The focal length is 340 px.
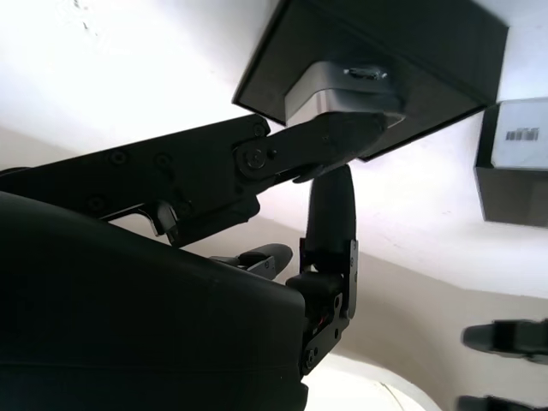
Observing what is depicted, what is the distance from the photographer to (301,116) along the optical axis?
13.7 cm

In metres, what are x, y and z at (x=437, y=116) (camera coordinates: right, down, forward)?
(0.063, -0.037, 0.136)

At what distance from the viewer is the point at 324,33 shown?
10.8 centimetres

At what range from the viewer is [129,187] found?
0.073 metres

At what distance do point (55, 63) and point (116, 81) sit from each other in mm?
60

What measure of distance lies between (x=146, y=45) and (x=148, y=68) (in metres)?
0.030

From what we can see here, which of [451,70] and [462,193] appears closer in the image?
[451,70]

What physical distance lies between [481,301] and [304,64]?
37.96 inches

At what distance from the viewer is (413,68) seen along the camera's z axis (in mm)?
114

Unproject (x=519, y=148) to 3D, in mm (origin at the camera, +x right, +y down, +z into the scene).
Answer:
(117, -28, 163)

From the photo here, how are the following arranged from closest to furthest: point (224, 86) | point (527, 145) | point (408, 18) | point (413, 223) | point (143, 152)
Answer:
point (143, 152) < point (408, 18) < point (527, 145) < point (224, 86) < point (413, 223)

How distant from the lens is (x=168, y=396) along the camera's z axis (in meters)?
0.061

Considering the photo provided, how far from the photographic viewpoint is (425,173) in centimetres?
27.8

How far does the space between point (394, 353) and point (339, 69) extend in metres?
0.928

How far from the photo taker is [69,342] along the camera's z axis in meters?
0.051

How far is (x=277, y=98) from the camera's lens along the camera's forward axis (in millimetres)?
154

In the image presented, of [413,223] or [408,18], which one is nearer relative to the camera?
[408,18]

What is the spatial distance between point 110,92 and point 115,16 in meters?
0.138

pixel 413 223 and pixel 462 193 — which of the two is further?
pixel 413 223

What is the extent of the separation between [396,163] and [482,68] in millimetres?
157

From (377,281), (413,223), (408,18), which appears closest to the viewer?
(408,18)

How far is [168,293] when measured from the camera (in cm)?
6.1

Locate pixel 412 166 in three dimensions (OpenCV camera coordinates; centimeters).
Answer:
(10.6, -3.2, 27.2)
